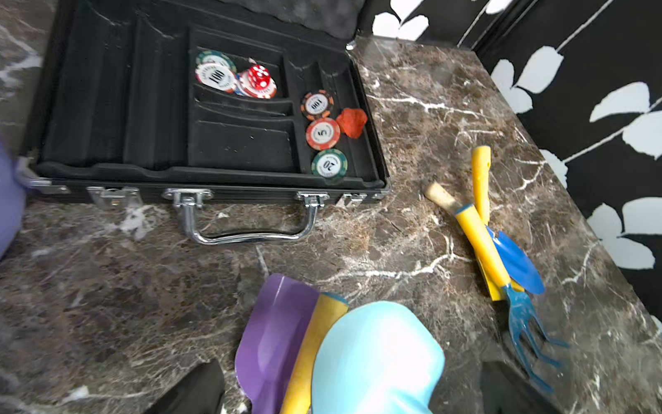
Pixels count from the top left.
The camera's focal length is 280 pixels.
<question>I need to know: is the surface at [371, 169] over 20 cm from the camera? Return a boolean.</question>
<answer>true</answer>
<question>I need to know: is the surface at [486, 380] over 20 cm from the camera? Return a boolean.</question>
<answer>false</answer>
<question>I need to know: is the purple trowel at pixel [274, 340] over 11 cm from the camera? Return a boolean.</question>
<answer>true</answer>
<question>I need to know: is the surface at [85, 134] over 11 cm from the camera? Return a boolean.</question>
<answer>true</answer>
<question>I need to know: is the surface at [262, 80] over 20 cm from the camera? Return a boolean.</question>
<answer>true</answer>
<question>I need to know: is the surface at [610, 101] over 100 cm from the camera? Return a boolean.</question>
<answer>false</answer>
